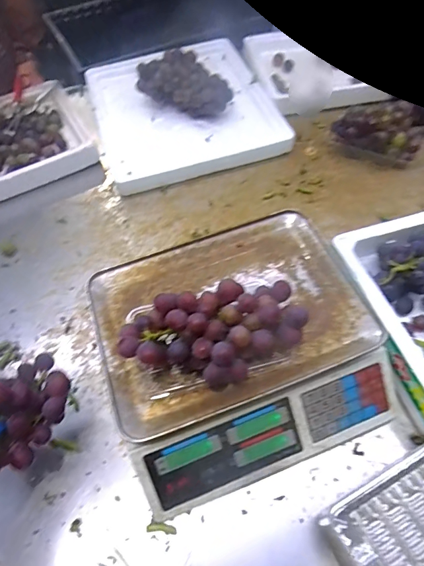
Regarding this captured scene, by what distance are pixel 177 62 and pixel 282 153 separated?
0.326m

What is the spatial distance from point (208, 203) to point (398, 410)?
489 millimetres

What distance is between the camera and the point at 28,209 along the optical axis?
82.5 centimetres

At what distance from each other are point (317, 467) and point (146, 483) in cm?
21.5

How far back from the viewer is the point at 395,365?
1.692 ft

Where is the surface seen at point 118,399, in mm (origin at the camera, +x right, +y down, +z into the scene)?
(-105, 130, 435)

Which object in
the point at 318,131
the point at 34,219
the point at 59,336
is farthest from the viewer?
the point at 318,131

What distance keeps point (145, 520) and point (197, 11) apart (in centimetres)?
172.5

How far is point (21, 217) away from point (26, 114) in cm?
30.6

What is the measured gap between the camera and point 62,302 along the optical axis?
2.153 feet

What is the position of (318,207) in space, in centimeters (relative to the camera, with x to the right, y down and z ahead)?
(20.5, -14.5, 74.9)

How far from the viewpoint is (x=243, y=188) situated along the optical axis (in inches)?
30.79

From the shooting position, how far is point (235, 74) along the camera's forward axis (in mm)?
972

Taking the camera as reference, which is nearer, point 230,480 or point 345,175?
point 230,480

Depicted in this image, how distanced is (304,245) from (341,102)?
1.772ft

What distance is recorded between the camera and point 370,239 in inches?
23.89

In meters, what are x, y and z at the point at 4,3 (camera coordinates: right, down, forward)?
(-0.617, -0.832, 1.154)

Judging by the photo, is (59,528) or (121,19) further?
(121,19)

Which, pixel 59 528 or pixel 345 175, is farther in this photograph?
pixel 345 175

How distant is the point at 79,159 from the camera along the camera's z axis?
0.862m

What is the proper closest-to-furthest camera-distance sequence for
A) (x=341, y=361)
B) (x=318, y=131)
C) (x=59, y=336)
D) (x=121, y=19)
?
(x=341, y=361) < (x=59, y=336) < (x=318, y=131) < (x=121, y=19)

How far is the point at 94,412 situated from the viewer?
0.552 meters

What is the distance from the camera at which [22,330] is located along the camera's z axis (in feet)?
2.068
